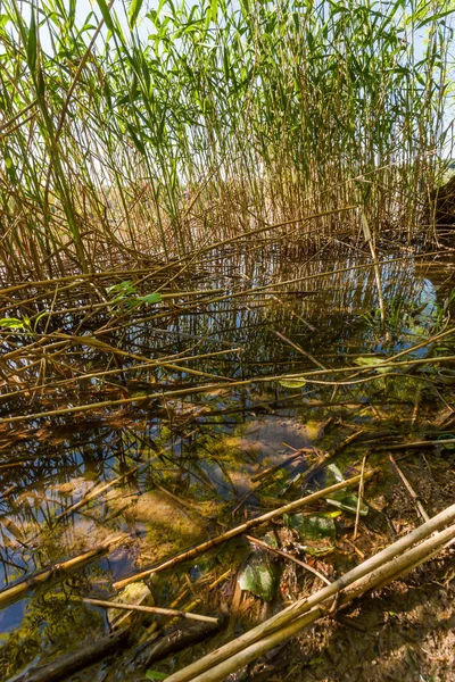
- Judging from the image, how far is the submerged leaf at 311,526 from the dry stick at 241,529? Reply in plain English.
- 11.9 cm or so.
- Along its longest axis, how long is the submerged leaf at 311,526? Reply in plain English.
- 9.0 cm, roughly.
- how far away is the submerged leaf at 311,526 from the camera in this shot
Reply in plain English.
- Estimated at 74.5 cm.
